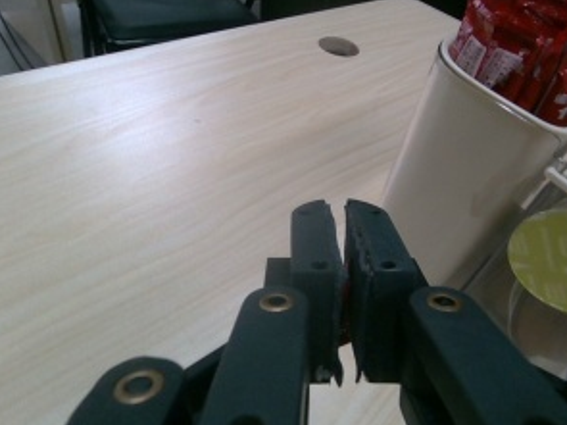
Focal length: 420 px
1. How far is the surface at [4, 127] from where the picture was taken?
The depth is 0.309 m.
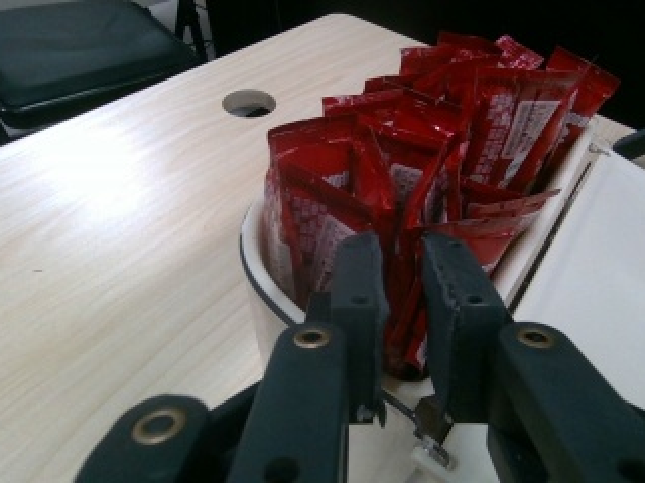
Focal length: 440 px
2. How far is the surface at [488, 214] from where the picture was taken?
The depth is 0.110 m.
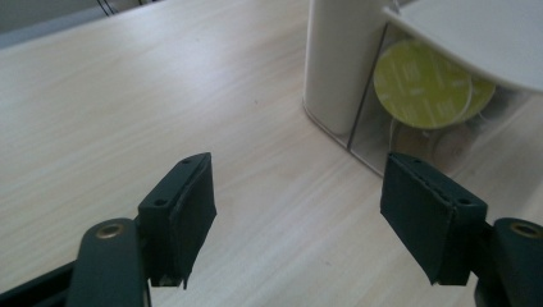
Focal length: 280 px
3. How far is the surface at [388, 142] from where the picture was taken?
The depth is 0.220 m.
